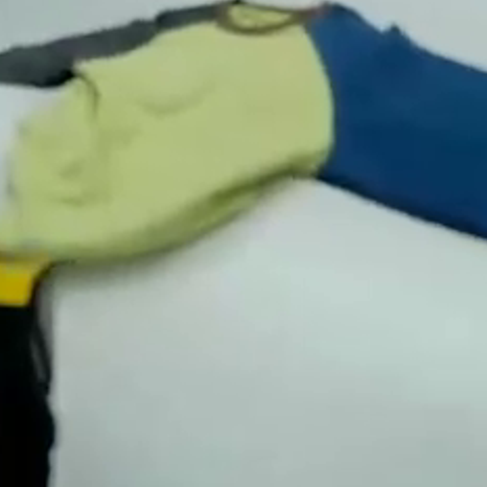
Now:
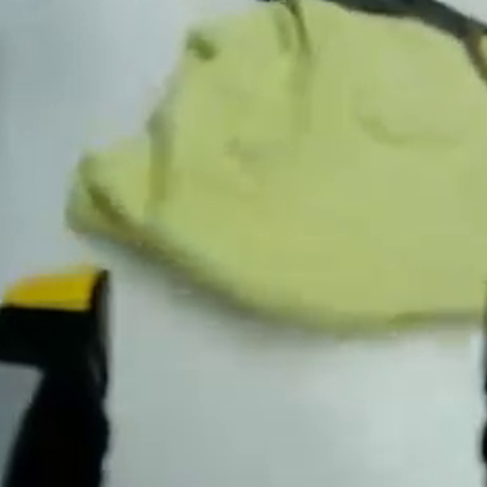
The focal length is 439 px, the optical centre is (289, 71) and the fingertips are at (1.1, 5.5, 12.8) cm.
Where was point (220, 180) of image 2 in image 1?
[61, 197]
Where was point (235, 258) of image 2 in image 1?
[95, 236]
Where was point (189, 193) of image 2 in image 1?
[40, 210]
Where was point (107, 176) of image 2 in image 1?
out of view
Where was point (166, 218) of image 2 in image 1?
[39, 237]
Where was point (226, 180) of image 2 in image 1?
[65, 194]
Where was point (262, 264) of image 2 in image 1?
[115, 229]
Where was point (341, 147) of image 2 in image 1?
[135, 134]
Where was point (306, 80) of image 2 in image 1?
[96, 109]
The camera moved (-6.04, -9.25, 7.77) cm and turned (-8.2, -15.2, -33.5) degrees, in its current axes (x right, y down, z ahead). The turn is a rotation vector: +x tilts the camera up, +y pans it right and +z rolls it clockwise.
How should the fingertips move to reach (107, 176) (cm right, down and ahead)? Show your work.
Match in image 1: out of view, so can't triangulate
Depth by eye ~ 21.6 cm
Right of the camera ~ -9.7 cm
Down from the camera ~ 5.6 cm
From the fingertips = (right, down, depth) - fingertips = (-9.7, 5.6, 21.6) - (1.1, 5.5, 12.8) = (-10.8, 0.1, 8.8) cm
Between the fingers? no
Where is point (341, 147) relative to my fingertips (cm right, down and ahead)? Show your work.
Match in image 1: (135, 134)
Lens distortion: small
With the camera's turn undone = (135, 134) rotated by (8.2, 15.2, 33.5) degrees = (260, 14)
Disparity in y = 14 - 147 = -133 px
Pixels from centre = 14 - 71 = -57 px
Depth = (focal length * move down - pixels from centre * move ahead) / disparity = (439 * (-9.25) - (-57) * 7.77) / (-133) = (-4060.75 - (-442.89)) / (-133) = -3617.86 / (-133) = 27.2 cm
Right of the camera = (x - centre x) * depth / focal length = (341 - 289) * 27.2 / 439 = 3.2 cm
Down from the camera = (y - centre y) * depth / focal length = (147 - 71) * 27.2 / 439 = 4.7 cm
From the fingertips = (right, down, depth) - fingertips = (3.2, 4.7, 27.2) - (1.1, 5.5, 12.8) = (2.1, -0.8, 14.4) cm
Between the fingers? no
